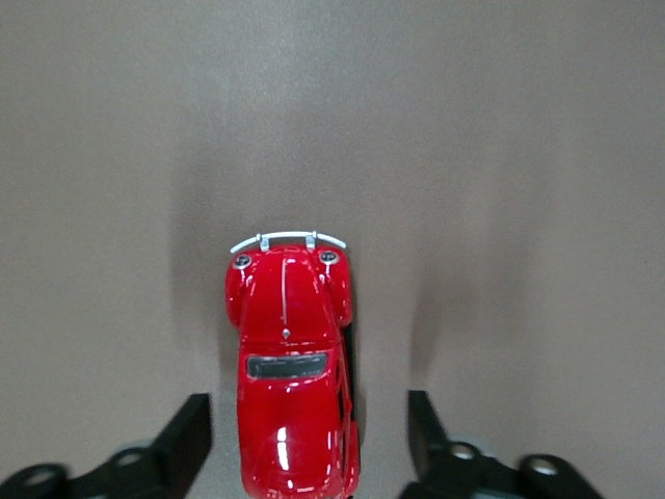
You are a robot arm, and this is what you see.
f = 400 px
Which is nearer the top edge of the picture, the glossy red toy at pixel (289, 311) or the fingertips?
the glossy red toy at pixel (289, 311)
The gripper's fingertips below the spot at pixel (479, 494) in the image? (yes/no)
no
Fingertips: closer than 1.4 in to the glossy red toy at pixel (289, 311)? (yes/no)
no
